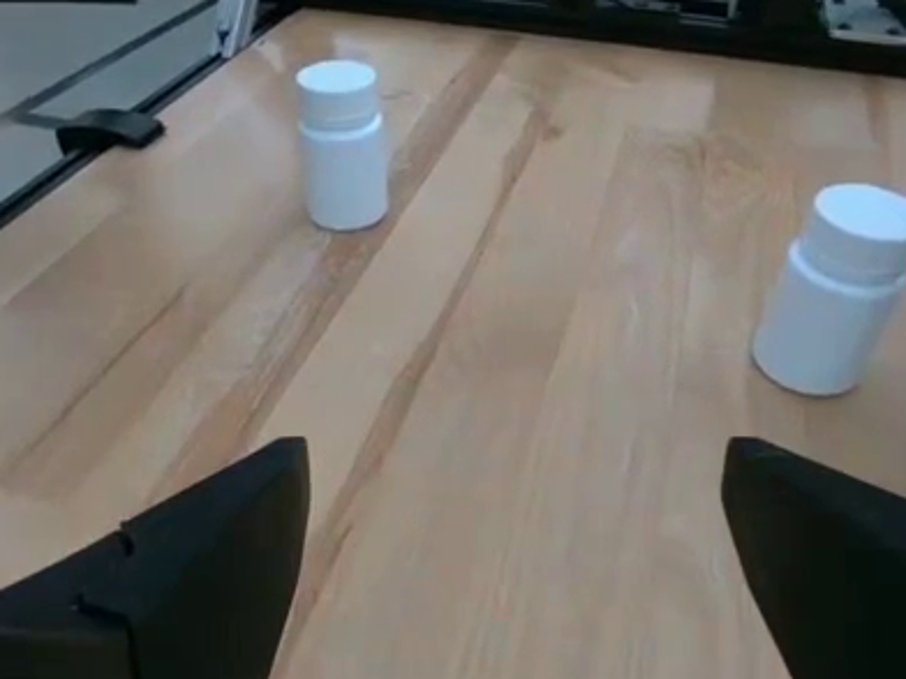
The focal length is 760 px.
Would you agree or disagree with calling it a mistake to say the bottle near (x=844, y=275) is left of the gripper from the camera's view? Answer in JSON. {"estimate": "agree"}
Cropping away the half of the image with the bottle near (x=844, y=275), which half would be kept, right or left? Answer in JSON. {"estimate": "left"}
